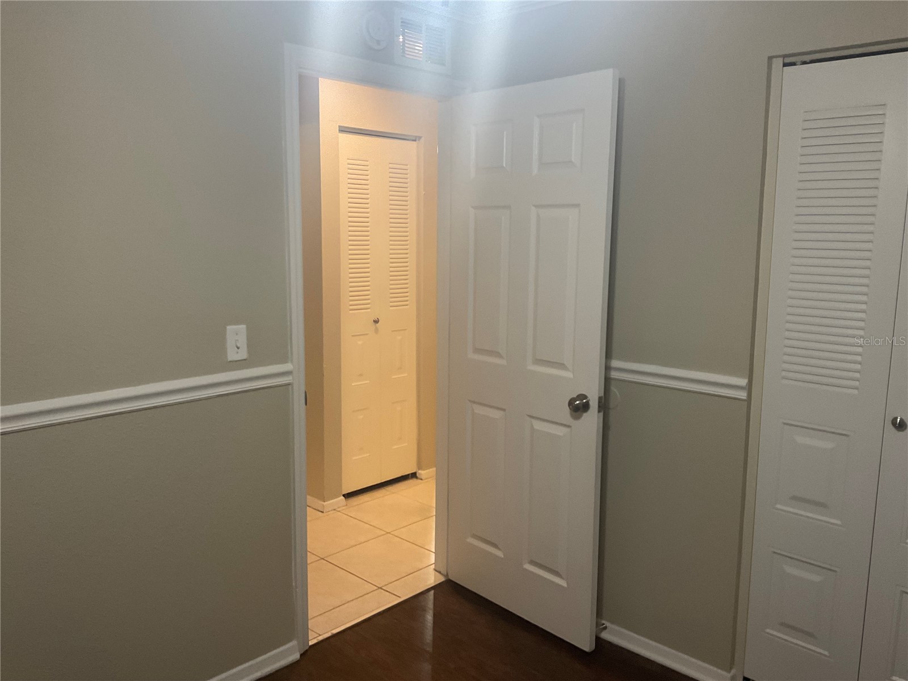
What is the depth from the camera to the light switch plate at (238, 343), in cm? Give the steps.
Opposite edges: (236, 325), (237, 360)
Physical span across the view ~ 11.6 cm
Apparent span = sqrt((237 - 236)**2 + (360 - 325)**2) = 35 px
Focal length ~ 760 px
Depth = focal length * physical span / apparent span = 760 * 11.6 / 35 = 251.9 cm
